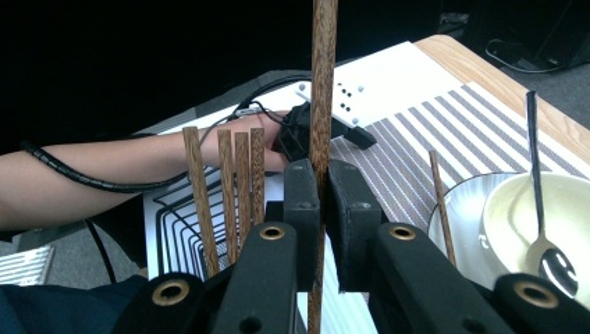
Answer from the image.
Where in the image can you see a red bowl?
No red bowl in view.
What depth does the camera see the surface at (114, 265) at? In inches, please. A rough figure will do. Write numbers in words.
Forty-six inches.
